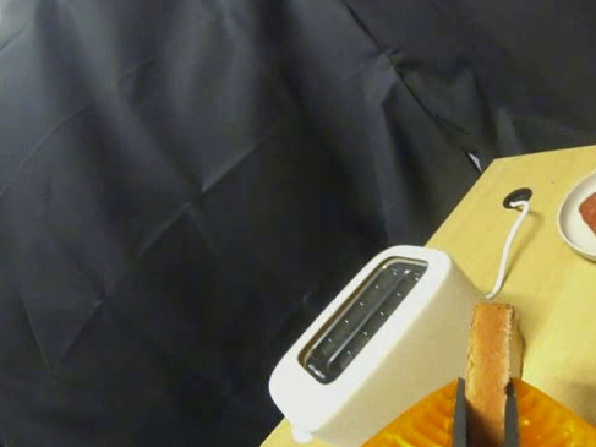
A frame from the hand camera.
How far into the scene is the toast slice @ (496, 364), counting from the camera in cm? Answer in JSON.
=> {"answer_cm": 13}
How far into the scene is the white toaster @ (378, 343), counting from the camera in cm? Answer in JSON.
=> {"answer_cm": 29}
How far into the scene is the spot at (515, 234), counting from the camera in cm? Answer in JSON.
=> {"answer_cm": 52}
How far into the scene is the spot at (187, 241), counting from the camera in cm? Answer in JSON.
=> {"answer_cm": 93}
